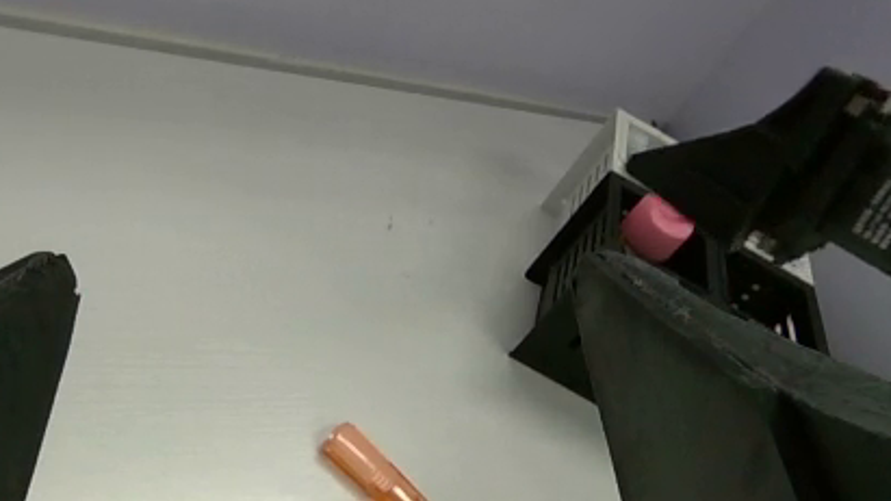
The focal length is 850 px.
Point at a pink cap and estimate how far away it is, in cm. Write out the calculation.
Position in the image: (655, 228)
Edges: (631, 210), (676, 248)
Apparent size = √((676 - 631)² + (248 - 210)²) = 59 px
Actual size ≈ 4.0 cm
Distance = focal length · actual size / apparent size = 850 · 4.0 / 59 = 57.6 cm
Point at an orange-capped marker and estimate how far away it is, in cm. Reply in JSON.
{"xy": [345, 445], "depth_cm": 51.6}
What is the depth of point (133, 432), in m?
0.475
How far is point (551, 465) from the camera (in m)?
0.591
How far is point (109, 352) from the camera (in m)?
0.506
